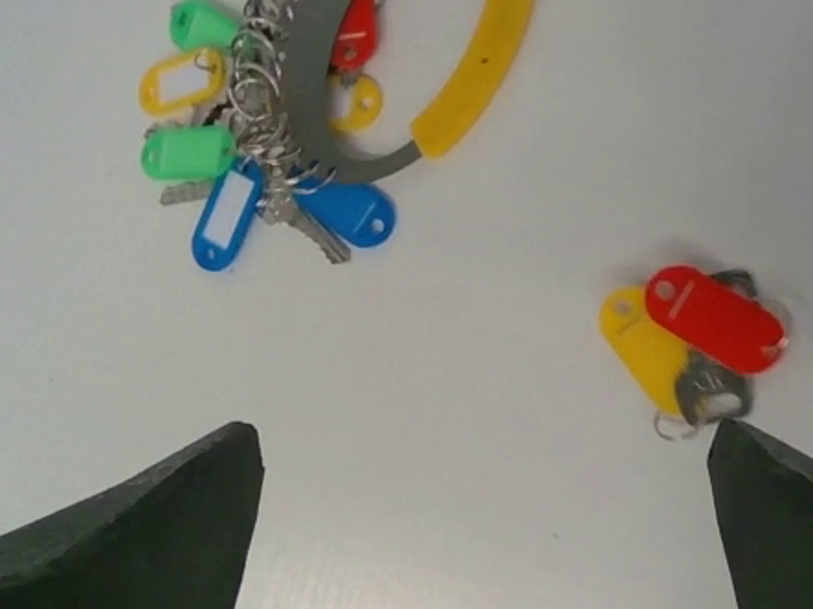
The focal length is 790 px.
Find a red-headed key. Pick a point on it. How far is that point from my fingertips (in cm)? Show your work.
Where the fingertips would meet: at (483, 436), depth ≈ 14.9 cm
Red-headed key: at (722, 321), depth ≈ 25.6 cm
Forward = object depth - fingertip depth = 25.6 - 14.9 = 10.7 cm
Right of the fingertips ≈ 7.6 cm
Down from the fingertips ≈ -2.5 cm
Total distance = sqrt(forward^2 + right^2 + down^2) = sqrt(10.7^2 + 7.6^2 + (-2.5)^2) = 13.4 cm
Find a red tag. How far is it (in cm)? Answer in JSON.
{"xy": [358, 28], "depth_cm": 30.5}
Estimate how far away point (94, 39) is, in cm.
35.1
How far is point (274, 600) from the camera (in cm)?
30.8
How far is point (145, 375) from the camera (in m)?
0.33
